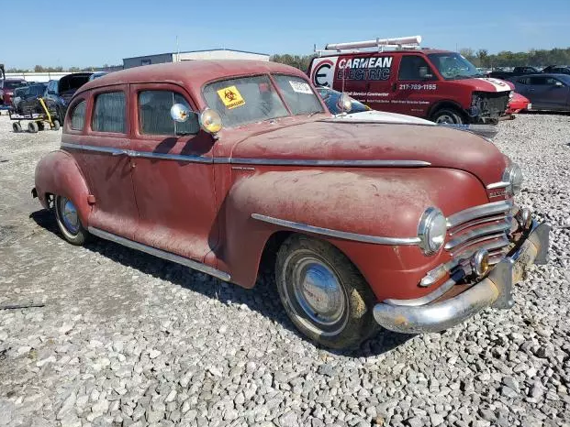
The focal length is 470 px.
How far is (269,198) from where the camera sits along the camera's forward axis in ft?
10.1

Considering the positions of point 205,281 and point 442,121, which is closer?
point 205,281

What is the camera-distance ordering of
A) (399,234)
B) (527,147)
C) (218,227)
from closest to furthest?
(399,234)
(218,227)
(527,147)

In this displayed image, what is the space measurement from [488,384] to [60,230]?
5.06m

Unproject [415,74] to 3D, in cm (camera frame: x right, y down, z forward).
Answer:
(310, -331, 1122)

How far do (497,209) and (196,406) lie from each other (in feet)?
7.23

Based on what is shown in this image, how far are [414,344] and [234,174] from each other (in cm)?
174

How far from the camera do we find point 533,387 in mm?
2669

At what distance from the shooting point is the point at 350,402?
265 centimetres

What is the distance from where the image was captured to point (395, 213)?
101 inches

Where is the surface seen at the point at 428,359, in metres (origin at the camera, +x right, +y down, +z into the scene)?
(0.90, 0.92, 2.98)

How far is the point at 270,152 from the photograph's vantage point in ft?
11.0

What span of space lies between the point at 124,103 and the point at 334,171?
2.27 metres

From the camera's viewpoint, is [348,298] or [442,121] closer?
[348,298]

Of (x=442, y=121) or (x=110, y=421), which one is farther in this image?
(x=442, y=121)

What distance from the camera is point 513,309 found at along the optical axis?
346cm

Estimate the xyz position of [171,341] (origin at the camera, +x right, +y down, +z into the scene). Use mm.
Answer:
(-810, 911, 3358)

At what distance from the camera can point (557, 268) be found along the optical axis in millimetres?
4063

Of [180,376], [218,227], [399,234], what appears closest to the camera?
[399,234]

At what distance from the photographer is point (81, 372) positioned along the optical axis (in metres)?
3.05

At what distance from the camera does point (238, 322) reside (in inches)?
139

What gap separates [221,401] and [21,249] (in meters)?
3.72

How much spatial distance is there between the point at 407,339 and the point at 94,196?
11.2 ft
